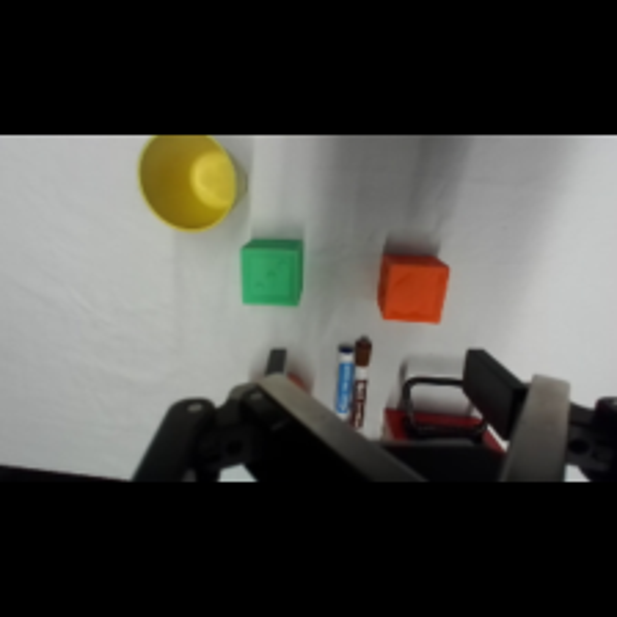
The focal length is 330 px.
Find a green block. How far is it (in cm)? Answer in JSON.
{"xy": [274, 271], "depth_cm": 31.7}
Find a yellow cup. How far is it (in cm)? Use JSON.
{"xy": [191, 183], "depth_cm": 33.8}
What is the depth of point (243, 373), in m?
0.413
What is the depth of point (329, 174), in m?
0.332
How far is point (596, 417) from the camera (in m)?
0.103
